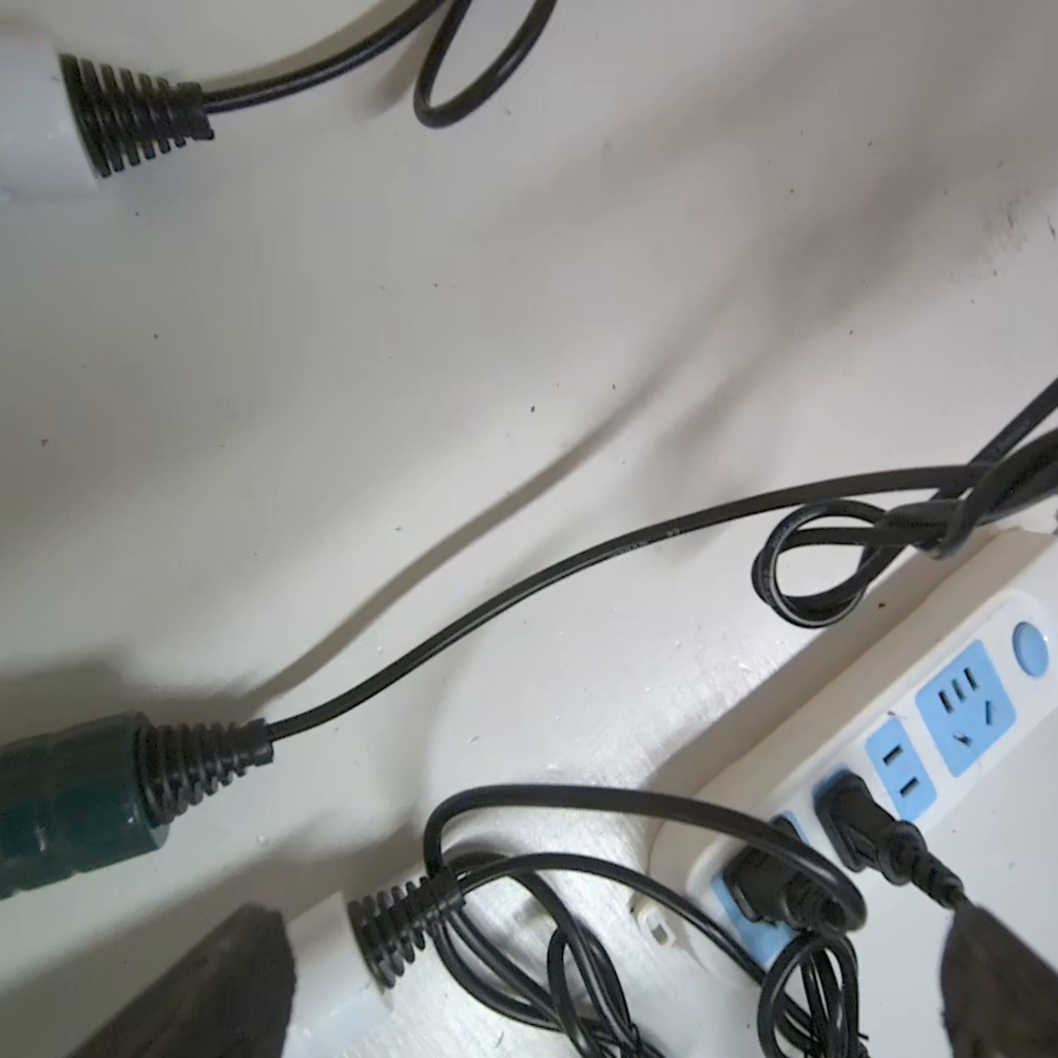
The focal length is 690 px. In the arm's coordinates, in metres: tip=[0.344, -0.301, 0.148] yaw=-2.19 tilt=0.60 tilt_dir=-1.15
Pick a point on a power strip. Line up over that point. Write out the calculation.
Power strip: at (930, 710)
Going straight down, the gripper lands at: (478, 741)
Error right in the image ≈ 0.147 m
Error up in the image ≈ 0.004 m
Image right, in the arm's axes = (cos(yaw), sin(yaw)) = (cos(-2.19), sin(-2.19)) = (-0.580, -0.814)
Image up, in the arm's axes = (-sin(yaw), cos(yaw)) = (0.814, -0.580)
Move = error right × image right + error up × image up = 0.147 × (-0.580, -0.814) + 0.004 × (0.814, -0.580) = (-0.082, -0.122) m
New position = tip + move = (0.344, -0.301) + (-0.082, -0.122) = (0.262, -0.423) m
Length of the move = √((-0.082)² + (-0.122)²) = 0.147 m
Lined up to begin with (within 0.02 m)? 0.147 ≥ 0.02, so no
